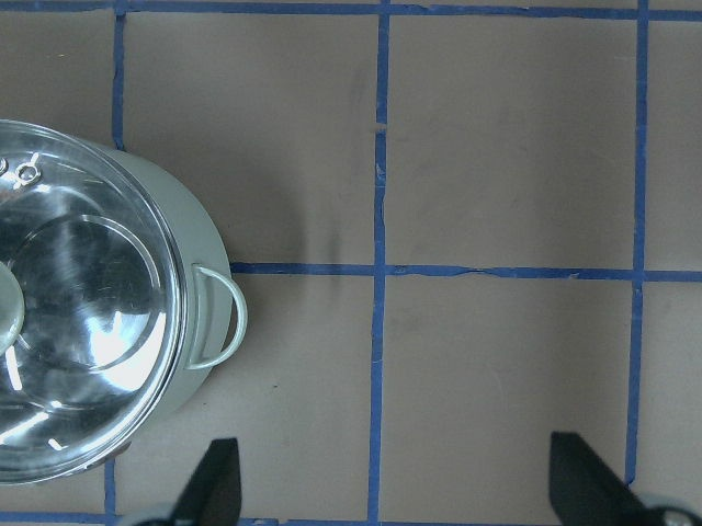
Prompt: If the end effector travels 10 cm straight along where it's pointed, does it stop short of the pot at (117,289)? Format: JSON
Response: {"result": true}

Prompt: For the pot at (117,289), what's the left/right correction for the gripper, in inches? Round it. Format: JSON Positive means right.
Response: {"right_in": -8}

